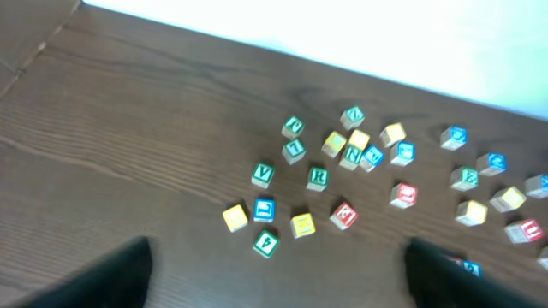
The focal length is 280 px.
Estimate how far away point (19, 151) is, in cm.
47.4
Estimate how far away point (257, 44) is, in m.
0.612
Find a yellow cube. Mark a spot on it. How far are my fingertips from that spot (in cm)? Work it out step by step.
Where the fingertips would meet: pixel (273, 252), depth ≈ 9.5 cm
Yellow cube: pixel (235, 216), depth ≈ 43.2 cm
Ahead = object depth - fingertip depth = 43.2 - 9.5 = 33.7 cm
Right of the fingertips ≈ -6.3 cm
Down from the fingertips ≈ 6.3 cm
Total distance = √(ahead² + right² + down²) = √(33.7² + (-6.3)² + 6.3²) = 34.9 cm
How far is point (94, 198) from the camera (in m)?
0.453
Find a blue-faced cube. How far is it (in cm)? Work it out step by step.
Location: (490, 163)
Edges: (488, 154), (494, 174)
Span in the image = √((494 - 488)² + (174 - 154)²) = 21 px
Actual span ≈ 3.8 cm
Depth = focal length · actual span / span in the image = 280 · 3.8 / 21 = 50.7 cm
